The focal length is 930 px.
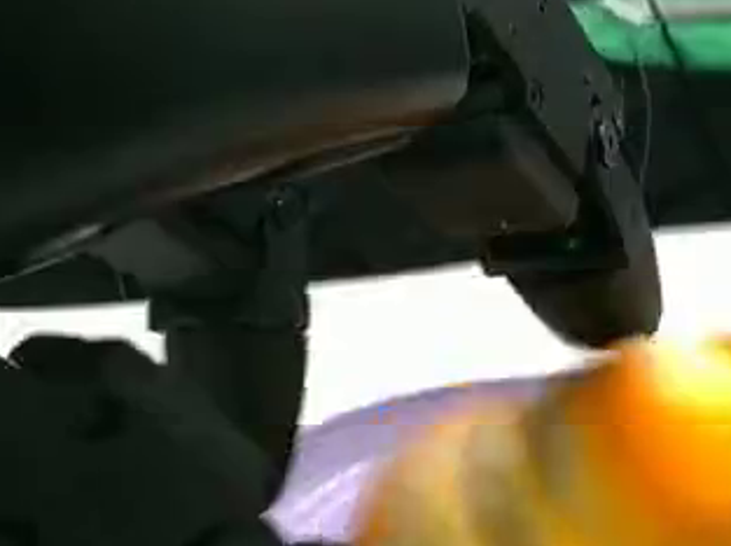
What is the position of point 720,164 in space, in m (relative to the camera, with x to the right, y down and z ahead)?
(0.320, -0.099, 0.809)

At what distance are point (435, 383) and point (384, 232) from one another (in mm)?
371

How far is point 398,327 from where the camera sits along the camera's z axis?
43.0 centimetres

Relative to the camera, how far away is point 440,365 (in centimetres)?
38.3

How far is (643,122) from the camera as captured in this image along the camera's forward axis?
784 millimetres

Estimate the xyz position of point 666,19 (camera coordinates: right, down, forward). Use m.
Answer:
(0.265, -0.224, 0.804)

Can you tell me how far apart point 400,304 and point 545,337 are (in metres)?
0.08

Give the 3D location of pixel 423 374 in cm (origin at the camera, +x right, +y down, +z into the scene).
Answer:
(2.4, 4.2, 37.6)

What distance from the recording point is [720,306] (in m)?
0.42

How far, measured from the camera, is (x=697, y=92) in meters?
0.78

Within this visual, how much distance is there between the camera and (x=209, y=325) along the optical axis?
13.6 cm

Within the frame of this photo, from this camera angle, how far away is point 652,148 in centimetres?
79.8

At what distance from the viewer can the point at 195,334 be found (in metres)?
0.14

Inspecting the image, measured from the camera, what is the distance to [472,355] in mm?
391
